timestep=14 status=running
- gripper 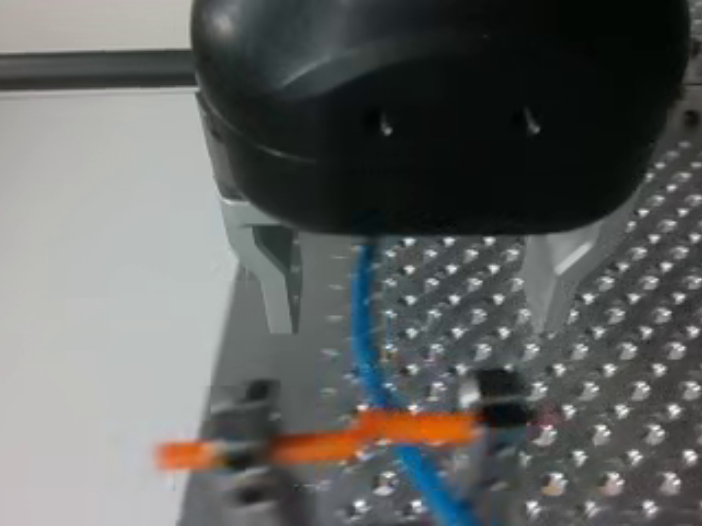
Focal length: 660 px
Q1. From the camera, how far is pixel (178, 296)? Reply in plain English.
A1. Roughly 33.4 cm from the viewpoint.

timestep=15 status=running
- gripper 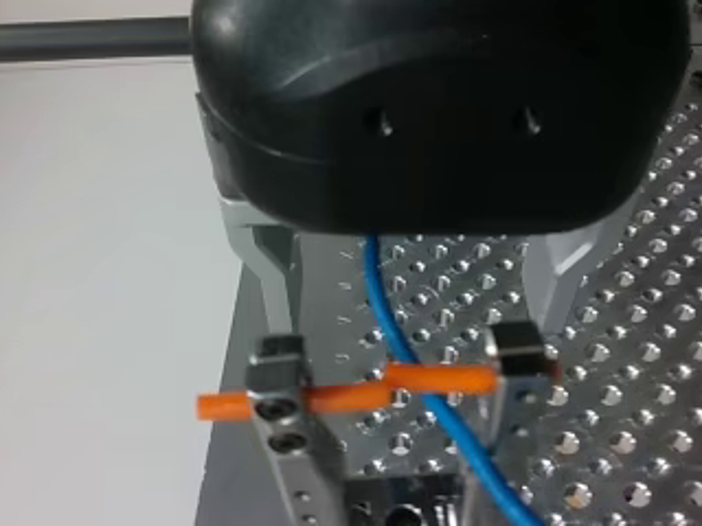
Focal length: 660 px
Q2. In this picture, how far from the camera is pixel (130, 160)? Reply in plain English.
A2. That's 40.9 cm.

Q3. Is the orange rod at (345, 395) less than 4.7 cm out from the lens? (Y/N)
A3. N

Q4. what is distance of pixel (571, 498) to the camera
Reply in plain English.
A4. About 23.0 cm from the camera.

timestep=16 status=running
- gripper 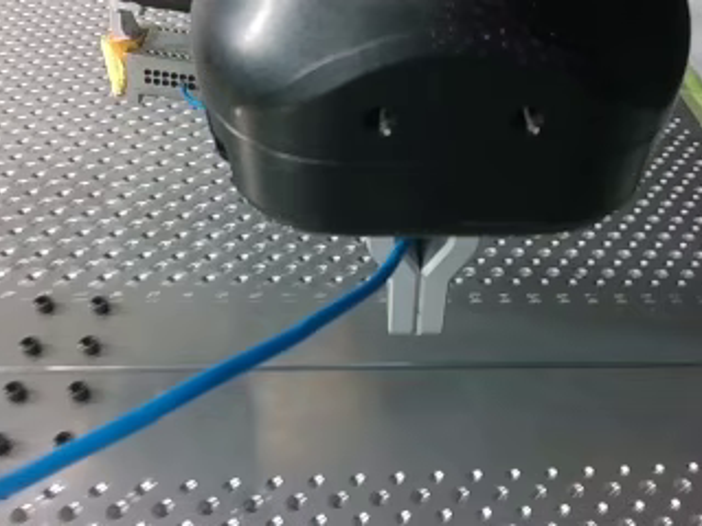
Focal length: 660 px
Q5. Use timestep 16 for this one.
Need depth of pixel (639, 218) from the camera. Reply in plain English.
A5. About 50.9 cm.

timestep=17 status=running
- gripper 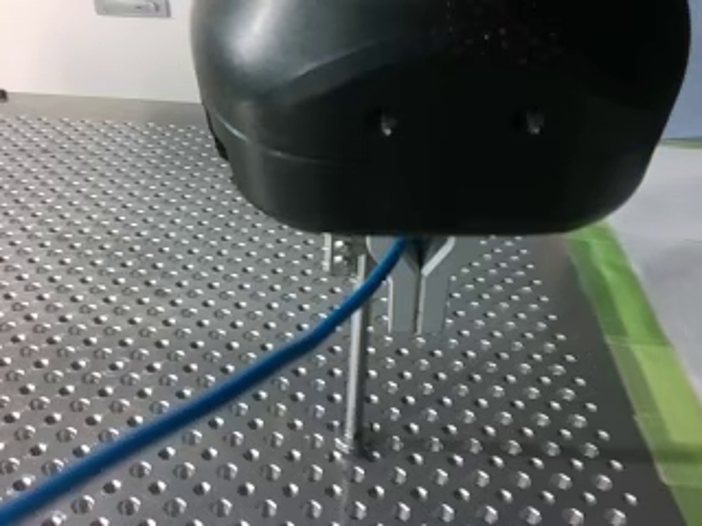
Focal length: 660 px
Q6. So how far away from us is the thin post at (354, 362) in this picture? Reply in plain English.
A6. I'd estimate 30.0 cm.

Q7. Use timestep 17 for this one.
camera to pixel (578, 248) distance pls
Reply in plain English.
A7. I'd say 50.5 cm.

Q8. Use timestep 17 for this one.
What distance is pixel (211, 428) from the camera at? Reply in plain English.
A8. I'd say 33.5 cm.

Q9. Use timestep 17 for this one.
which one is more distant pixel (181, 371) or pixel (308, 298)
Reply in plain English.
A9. Pixel (308, 298) lies farther out.

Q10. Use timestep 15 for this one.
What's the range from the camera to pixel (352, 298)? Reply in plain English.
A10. 29.6 cm.

